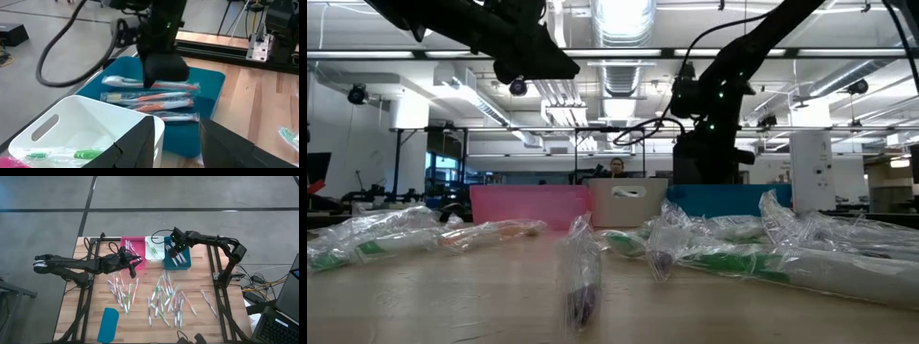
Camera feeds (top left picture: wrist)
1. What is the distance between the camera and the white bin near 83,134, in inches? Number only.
16.3
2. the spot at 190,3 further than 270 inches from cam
no
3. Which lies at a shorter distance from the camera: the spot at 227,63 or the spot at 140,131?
spot at 140,131
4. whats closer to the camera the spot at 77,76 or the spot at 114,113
spot at 114,113
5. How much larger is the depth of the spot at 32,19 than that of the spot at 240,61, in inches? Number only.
123.1
